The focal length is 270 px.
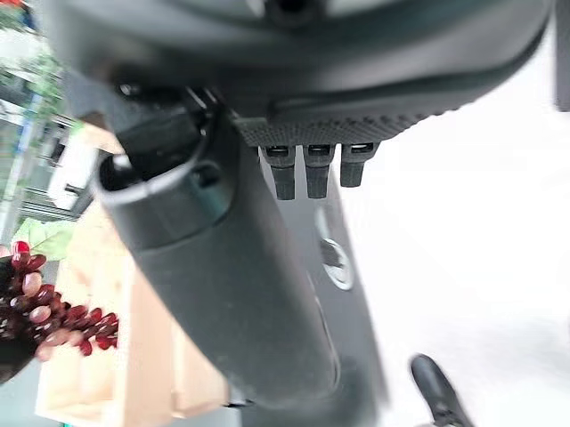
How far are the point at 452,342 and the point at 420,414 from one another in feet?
0.546

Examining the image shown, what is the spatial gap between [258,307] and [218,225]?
29 millimetres

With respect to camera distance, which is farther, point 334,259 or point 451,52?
point 334,259

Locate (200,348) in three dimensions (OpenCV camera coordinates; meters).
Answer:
(-0.025, 0.038, 0.080)

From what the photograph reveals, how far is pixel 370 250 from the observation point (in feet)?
2.196

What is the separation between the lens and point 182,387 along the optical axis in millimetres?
335

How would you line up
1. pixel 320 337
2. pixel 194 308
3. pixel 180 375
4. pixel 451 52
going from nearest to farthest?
pixel 451 52 → pixel 194 308 → pixel 320 337 → pixel 180 375

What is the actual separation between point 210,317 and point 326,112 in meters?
0.059

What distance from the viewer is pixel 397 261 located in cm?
62.5

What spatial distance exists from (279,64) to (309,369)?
9.6cm

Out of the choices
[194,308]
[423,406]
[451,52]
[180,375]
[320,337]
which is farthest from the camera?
[423,406]

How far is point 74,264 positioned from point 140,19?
747 millimetres

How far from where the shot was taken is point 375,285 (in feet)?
2.123

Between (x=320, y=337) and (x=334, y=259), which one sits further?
(x=334, y=259)

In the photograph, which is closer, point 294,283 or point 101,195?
point 101,195

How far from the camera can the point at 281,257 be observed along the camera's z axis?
0.076m

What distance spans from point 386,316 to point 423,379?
136mm

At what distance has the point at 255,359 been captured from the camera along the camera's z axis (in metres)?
0.083

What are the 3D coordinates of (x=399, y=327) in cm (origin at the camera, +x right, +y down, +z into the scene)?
(26.1, 24.0, 59.8)

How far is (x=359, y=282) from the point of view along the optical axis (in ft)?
2.207

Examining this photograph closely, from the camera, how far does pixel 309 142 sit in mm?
83

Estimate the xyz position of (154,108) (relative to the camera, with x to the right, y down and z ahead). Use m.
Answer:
(-0.025, -0.022, 0.052)

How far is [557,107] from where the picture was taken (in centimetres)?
48.1
